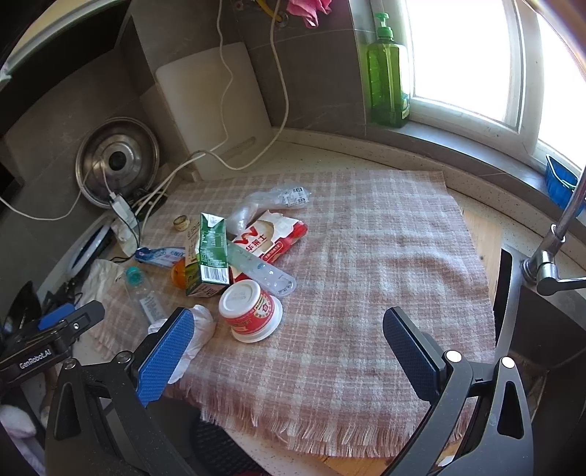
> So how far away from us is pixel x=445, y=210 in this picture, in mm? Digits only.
314
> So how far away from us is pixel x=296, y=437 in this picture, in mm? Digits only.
164
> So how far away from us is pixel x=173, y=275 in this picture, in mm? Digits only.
320
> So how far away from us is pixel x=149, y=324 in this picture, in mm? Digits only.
300
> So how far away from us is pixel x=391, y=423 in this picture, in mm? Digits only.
149
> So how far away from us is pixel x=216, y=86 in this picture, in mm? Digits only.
460
